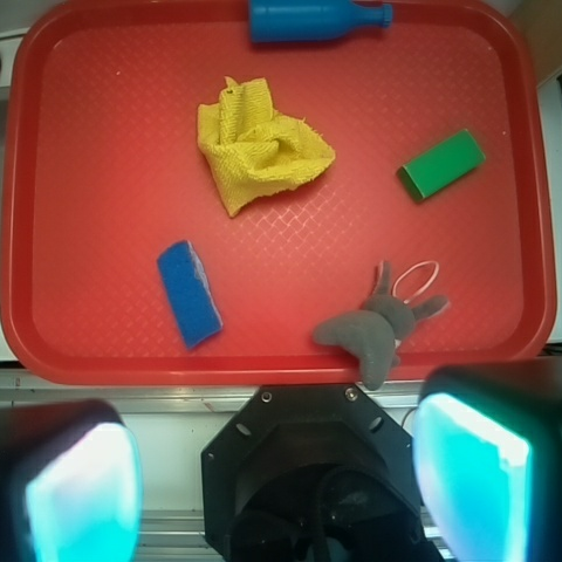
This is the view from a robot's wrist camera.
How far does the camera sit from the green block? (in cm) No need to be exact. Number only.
29
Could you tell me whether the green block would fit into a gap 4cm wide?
Yes
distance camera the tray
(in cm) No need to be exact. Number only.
30
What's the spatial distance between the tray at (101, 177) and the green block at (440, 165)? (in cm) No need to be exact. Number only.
26
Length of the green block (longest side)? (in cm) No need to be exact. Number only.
7
